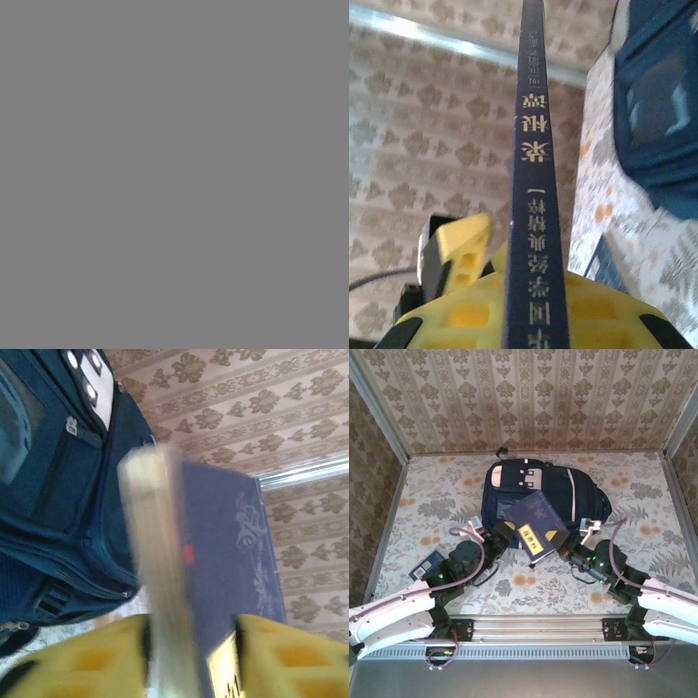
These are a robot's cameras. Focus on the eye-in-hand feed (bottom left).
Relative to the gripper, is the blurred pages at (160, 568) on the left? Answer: Yes.
